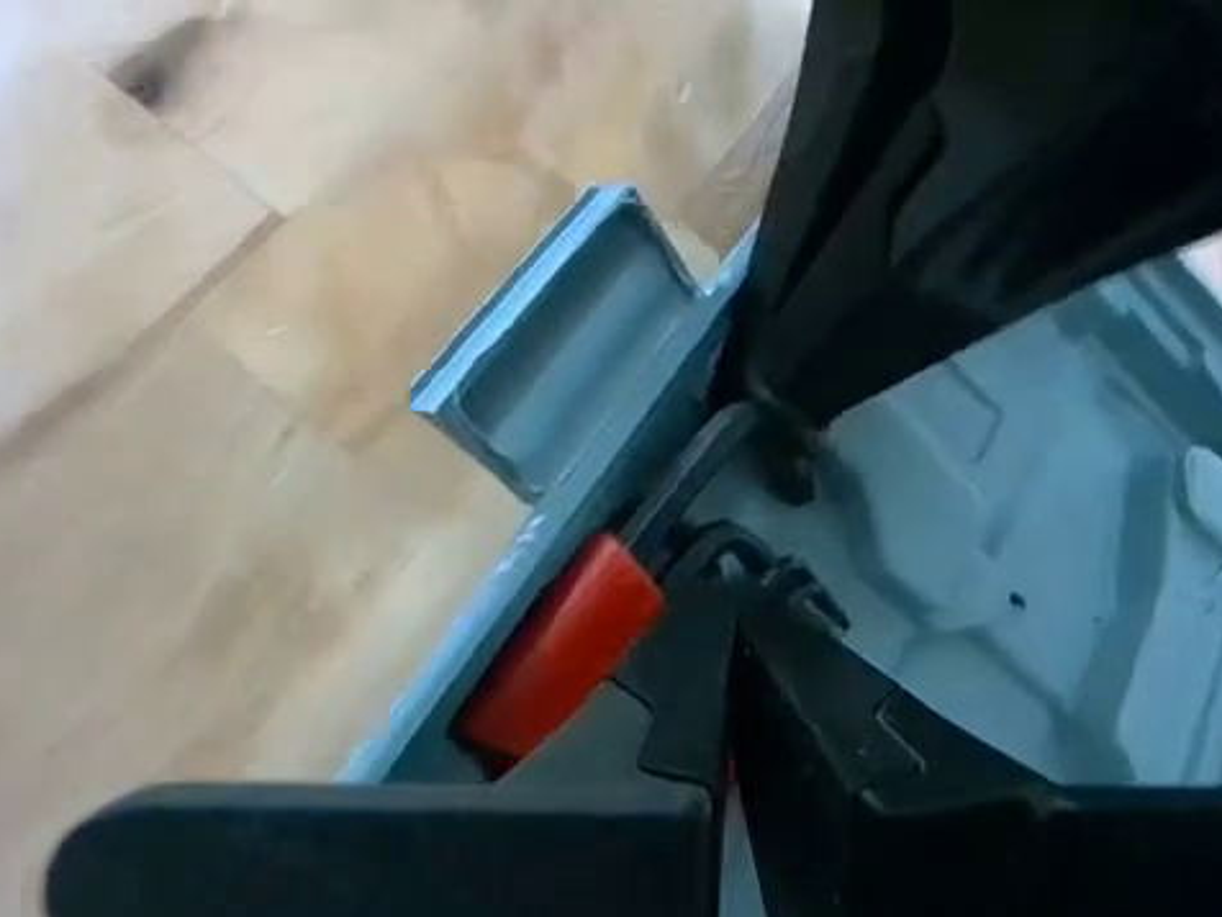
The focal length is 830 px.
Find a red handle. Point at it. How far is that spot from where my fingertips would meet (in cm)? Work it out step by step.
Where the fingertips would meet: at (720, 615), depth ≈ 11.0 cm
Red handle: at (566, 638), depth ≈ 10.1 cm
Forward = object depth − fingertip depth = 10.1 − 11.0 = -0.9 cm
Right of the fingertips ≈ -2.0 cm
Down from the fingertips ≈ 0.1 cm
Distance = √(forward² + right² + down²) = √((-0.9)² + (-2.0)² + 0.1²) = 2.2 cm
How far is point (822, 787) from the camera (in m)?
0.06
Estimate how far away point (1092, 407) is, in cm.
16.3
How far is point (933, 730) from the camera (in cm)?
6.6
